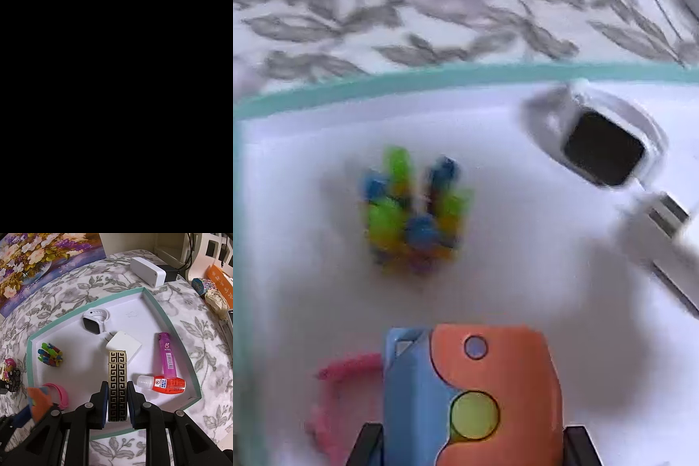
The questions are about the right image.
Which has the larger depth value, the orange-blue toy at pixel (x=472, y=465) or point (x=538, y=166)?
point (x=538, y=166)
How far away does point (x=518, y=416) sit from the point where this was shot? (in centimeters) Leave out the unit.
9.9
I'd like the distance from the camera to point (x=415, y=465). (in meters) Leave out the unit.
0.096
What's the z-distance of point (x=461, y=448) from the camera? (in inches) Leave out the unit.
3.8
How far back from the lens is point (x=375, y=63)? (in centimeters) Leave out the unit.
25.4
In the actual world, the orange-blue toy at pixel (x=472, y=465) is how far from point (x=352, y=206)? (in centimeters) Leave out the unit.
14.3
